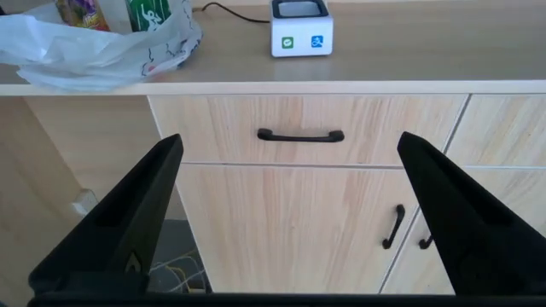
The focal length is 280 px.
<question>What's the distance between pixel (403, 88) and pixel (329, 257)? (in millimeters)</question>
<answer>407 millimeters.</answer>
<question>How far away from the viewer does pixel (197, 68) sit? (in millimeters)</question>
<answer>421 millimeters.</answer>
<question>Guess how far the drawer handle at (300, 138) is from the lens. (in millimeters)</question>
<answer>414 millimeters.</answer>
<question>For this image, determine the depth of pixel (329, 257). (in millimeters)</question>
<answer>625 millimeters.</answer>
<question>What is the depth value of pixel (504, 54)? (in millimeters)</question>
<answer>448 millimeters.</answer>
